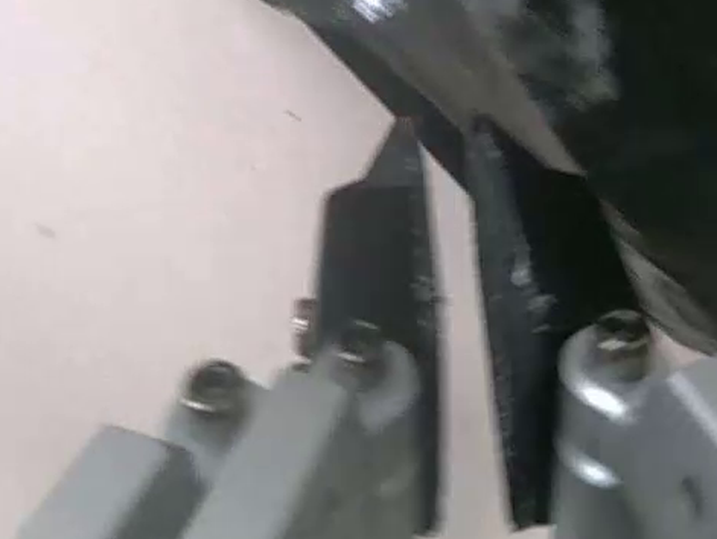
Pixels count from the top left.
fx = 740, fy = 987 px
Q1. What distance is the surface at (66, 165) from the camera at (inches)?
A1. It's 16.7 in away.

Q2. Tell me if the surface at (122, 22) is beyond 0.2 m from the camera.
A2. yes

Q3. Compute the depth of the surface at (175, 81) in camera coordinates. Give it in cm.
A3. The camera is 37.8 cm from the surface at (175, 81).

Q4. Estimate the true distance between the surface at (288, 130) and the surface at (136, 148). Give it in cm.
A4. approx 9.3 cm

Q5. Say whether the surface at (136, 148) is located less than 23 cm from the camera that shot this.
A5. no

